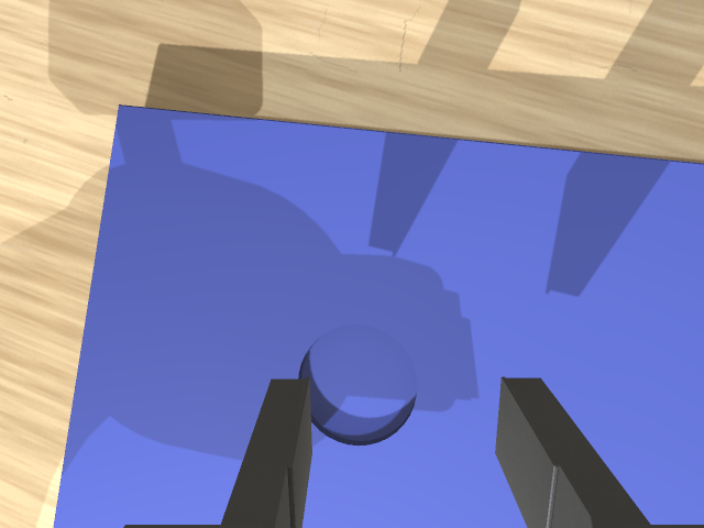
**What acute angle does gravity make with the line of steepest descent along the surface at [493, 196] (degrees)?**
90

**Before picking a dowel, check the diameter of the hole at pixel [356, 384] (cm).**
3.3

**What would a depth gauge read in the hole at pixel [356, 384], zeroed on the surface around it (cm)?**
0.4

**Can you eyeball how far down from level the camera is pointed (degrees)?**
82

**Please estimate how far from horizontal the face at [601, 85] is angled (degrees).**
0

